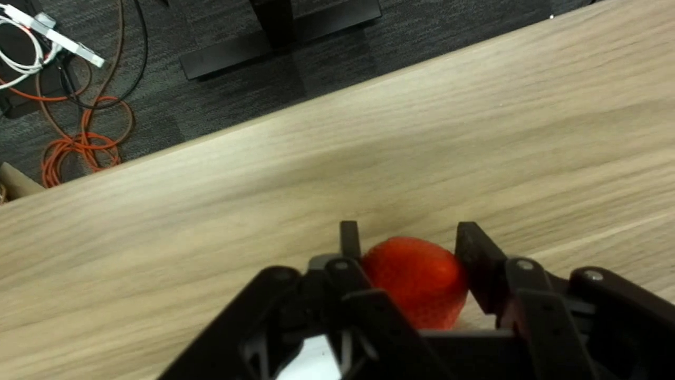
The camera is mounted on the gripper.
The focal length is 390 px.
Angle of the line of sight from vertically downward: 10 degrees
